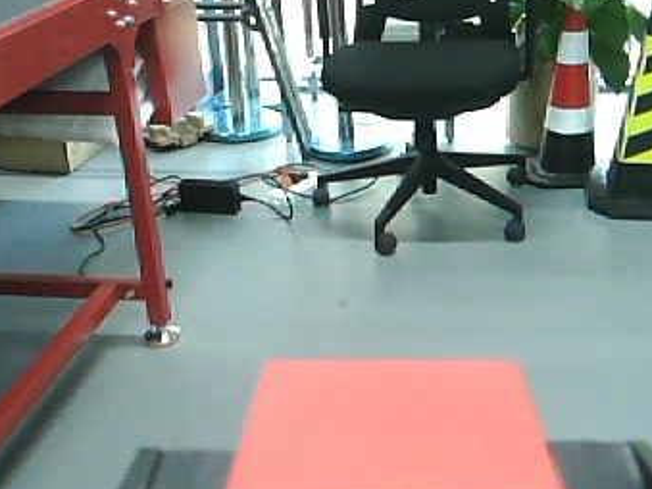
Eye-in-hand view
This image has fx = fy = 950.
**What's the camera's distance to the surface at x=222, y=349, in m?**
2.085 m

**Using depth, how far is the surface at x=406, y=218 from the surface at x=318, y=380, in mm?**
2550 mm

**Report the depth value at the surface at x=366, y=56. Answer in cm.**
245.9 cm

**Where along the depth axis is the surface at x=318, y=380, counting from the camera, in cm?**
10.6 cm

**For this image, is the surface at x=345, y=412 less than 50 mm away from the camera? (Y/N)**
N

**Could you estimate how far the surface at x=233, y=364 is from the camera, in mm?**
2024 mm

